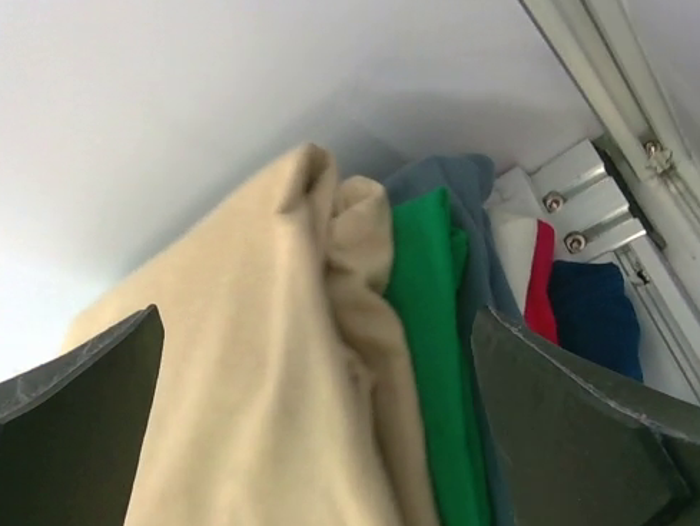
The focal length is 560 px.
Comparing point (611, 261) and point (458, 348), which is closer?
point (458, 348)

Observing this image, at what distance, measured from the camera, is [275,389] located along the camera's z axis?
20.1cm

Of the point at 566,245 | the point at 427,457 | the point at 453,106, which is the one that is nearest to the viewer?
the point at 427,457

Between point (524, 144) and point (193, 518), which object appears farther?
point (524, 144)

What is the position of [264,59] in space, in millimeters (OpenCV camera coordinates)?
(-36, -86, 232)

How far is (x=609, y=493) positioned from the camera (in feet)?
0.27

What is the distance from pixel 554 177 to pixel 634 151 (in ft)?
0.16

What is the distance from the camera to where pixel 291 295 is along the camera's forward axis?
0.20 m

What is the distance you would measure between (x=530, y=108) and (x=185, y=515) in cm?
25.6

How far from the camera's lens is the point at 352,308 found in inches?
8.20

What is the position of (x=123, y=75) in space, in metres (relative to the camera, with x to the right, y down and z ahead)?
(-0.092, -0.076, 0.221)

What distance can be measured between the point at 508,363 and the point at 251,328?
113 mm

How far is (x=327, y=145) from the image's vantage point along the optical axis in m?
0.29

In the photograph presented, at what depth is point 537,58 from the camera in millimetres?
270

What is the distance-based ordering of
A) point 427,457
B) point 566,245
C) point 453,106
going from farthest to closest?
1. point 566,245
2. point 453,106
3. point 427,457

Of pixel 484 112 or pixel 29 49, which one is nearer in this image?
pixel 29 49

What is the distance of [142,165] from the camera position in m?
0.27

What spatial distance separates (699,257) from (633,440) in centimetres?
25.0

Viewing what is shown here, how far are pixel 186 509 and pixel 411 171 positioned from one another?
0.561 ft

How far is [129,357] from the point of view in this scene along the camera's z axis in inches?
4.87

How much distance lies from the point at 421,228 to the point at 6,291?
0.26 meters

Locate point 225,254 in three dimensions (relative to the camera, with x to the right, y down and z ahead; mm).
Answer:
(-52, -4, 233)

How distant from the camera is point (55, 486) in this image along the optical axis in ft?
0.29
